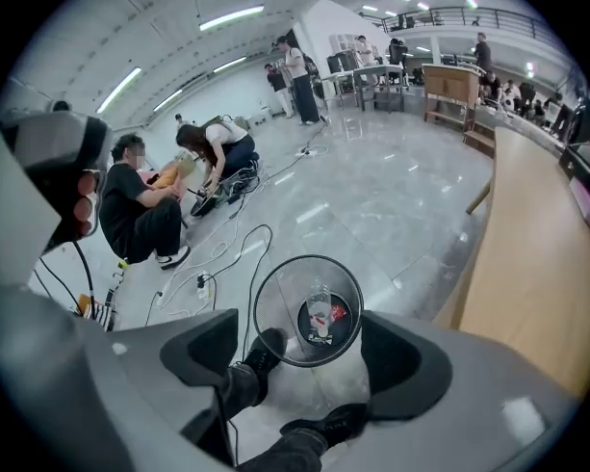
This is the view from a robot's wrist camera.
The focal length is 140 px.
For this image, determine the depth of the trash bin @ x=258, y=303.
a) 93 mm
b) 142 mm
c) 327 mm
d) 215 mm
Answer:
c
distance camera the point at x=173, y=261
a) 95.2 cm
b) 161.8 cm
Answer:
a
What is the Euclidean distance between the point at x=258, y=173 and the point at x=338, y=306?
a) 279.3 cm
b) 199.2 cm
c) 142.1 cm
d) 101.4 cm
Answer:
c
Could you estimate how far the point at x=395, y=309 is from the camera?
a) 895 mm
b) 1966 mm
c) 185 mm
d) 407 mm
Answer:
d
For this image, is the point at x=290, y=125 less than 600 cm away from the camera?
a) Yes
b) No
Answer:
a
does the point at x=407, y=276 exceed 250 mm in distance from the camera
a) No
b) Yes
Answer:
b
